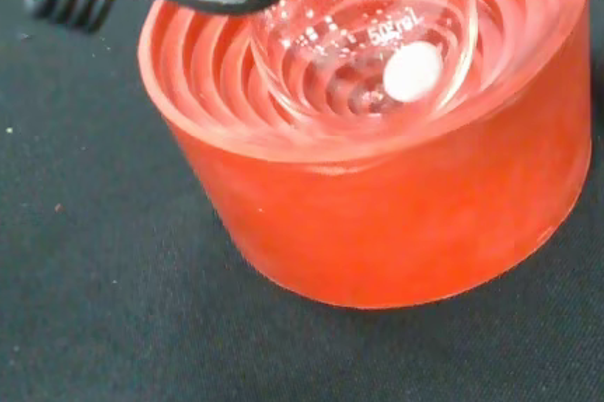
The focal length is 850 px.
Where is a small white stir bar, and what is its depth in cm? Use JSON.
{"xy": [412, 73], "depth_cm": 16.6}
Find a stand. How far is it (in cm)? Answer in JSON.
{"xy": [400, 203], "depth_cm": 15.9}
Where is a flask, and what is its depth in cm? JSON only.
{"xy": [366, 35], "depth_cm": 16.6}
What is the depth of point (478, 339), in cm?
17.6
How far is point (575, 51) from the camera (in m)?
0.16
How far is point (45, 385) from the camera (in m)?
0.19
